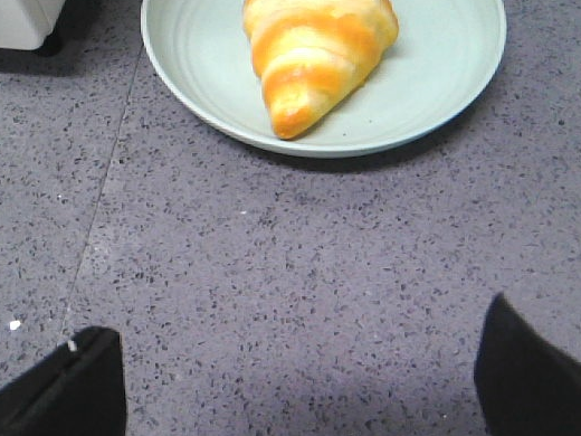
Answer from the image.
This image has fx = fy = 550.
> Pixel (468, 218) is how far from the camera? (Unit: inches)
The camera is 10.6 inches from pixel (468, 218).
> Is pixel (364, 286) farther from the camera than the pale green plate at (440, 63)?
nope
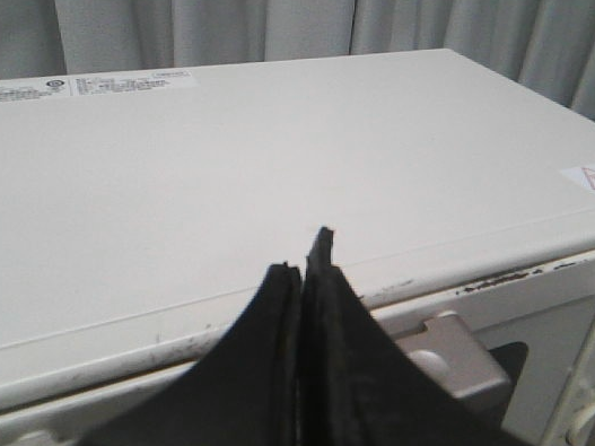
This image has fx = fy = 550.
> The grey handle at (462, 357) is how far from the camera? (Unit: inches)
The camera is 6.3 inches from the grey handle at (462, 357).
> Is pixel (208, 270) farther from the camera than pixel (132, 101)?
nope
